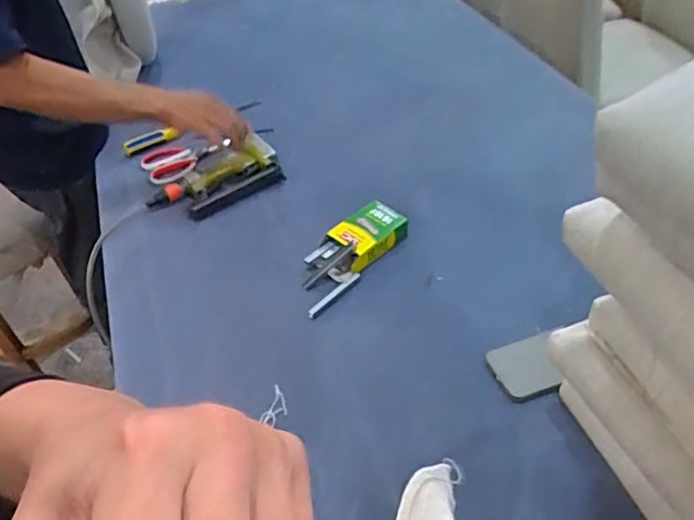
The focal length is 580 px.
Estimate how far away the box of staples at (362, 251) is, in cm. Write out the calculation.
Edges: (308, 315), (408, 222)
True span ≈ 21.6 cm
Span in pixels = √((408 - 308)² + (315 - 222)²) = 137 px
Distance = focal length × true span / span in pixels = 580 × 21.6 / 137 = 91.4 cm
